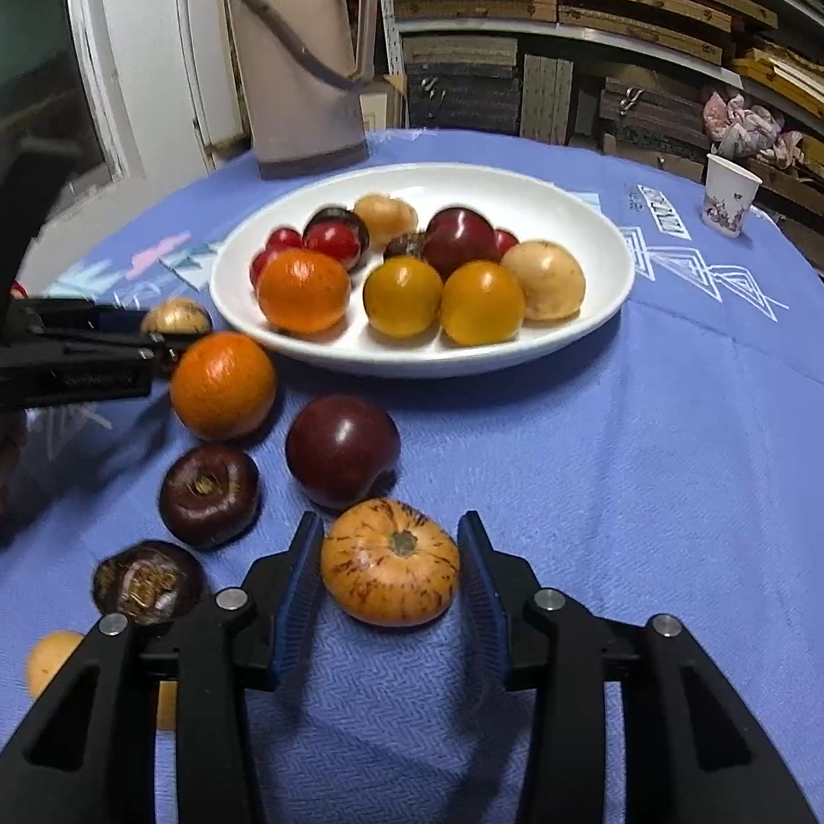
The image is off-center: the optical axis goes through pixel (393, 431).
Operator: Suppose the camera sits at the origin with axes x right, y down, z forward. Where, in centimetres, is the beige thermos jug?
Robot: (-10.1, -40.3, 34.4)
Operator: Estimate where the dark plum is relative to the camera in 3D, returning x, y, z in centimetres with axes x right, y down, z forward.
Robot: (-1.5, 0.9, 12.9)
